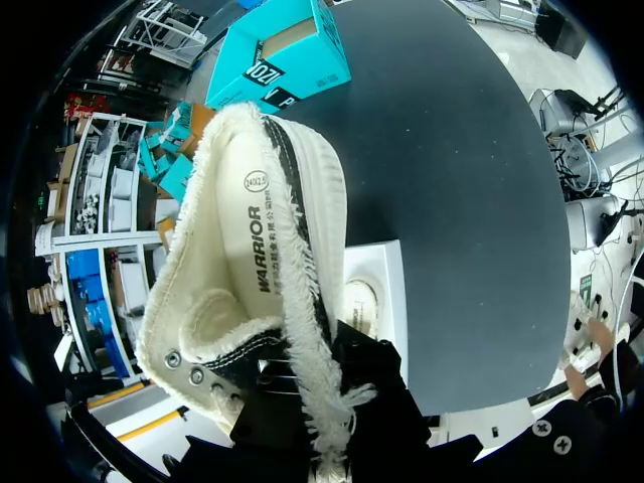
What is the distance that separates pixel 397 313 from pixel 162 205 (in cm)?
211.0

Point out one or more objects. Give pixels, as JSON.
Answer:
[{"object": "shoe", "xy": [252, 272]}]

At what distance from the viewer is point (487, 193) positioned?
0.272 metres

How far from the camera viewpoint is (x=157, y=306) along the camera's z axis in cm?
7.0

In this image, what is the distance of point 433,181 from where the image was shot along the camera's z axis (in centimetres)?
31.2

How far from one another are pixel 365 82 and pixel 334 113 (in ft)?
0.333

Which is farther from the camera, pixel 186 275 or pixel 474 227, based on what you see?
pixel 474 227

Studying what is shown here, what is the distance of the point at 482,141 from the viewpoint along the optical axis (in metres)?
0.263

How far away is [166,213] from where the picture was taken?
1519 millimetres

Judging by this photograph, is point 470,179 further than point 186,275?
Yes

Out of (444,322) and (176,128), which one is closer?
(444,322)

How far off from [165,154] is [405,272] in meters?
1.652

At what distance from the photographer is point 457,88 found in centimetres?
26.4

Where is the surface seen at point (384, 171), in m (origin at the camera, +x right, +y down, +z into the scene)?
(0.098, -0.134, 0.347)

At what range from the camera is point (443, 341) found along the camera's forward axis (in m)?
0.317

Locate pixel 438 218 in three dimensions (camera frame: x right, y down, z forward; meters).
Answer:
(0.180, -0.048, 0.314)

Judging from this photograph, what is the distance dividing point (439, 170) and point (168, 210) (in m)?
2.046

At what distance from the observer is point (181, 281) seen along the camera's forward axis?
0.276ft
